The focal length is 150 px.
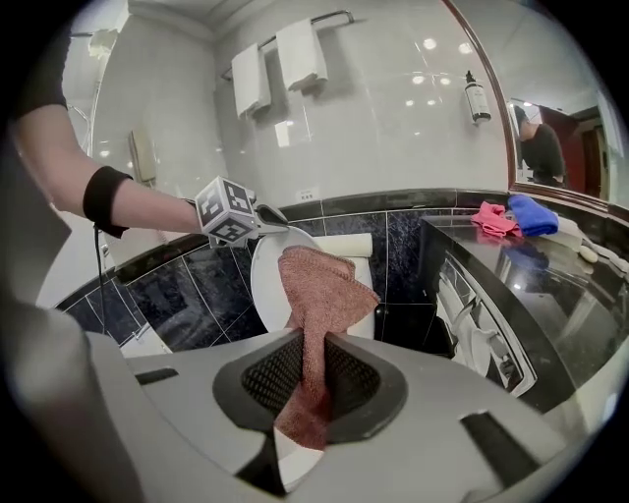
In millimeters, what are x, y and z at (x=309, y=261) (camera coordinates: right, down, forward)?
(-6, 6, 125)

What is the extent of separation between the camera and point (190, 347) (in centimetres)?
43.0

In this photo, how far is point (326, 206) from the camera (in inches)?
20.88

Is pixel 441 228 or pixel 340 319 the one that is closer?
pixel 340 319

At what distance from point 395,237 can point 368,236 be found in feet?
0.365

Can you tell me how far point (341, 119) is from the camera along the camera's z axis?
38.4 cm

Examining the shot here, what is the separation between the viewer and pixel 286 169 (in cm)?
52.2

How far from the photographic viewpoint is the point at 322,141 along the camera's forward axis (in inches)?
17.21

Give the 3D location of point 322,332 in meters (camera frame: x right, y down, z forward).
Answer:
(0.005, 0.056, 0.100)

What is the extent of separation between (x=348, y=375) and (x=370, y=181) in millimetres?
512

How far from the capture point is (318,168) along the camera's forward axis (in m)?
0.482

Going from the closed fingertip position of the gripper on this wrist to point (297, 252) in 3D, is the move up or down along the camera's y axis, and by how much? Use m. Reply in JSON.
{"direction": "up", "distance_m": 0.055}

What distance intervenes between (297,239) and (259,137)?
49.1 cm

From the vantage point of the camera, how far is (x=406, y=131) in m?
0.335

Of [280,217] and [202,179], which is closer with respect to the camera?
[280,217]

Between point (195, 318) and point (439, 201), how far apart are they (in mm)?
995

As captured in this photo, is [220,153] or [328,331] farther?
[220,153]

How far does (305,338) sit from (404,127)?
58.1 cm

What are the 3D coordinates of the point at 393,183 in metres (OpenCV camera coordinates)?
(0.249, -0.231, 0.420)

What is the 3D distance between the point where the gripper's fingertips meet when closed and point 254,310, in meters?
0.816

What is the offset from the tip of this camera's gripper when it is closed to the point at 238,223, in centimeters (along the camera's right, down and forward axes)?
(-11.2, -10.1, 10.3)

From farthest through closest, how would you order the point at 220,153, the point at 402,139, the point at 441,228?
the point at 220,153 → the point at 402,139 → the point at 441,228

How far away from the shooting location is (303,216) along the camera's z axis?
1.905 feet

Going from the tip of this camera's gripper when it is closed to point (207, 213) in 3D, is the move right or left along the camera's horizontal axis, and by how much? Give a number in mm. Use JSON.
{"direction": "left", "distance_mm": 153}

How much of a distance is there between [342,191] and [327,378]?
51.5 cm

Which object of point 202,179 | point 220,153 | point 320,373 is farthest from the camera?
point 220,153

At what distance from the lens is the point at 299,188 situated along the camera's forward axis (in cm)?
53.8
